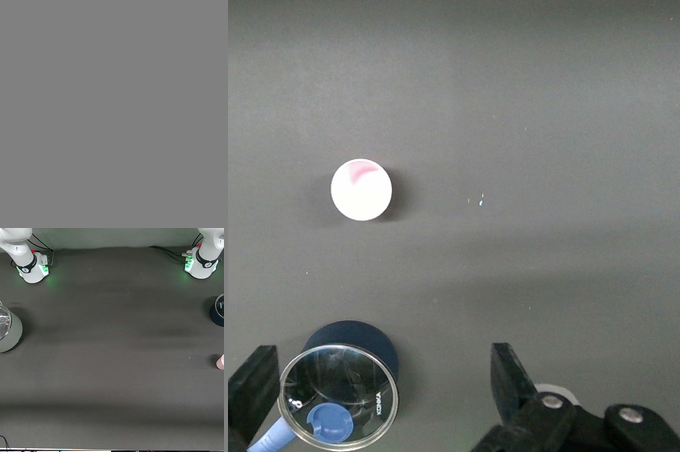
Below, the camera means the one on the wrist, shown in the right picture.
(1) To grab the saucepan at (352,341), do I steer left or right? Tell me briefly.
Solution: To bring the tool in line with the saucepan at (352,341), nudge it left.
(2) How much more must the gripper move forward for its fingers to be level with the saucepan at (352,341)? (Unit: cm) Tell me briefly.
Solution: Along the tool axis, the saucepan at (352,341) sits beyond the tool tip by 34.7 cm.
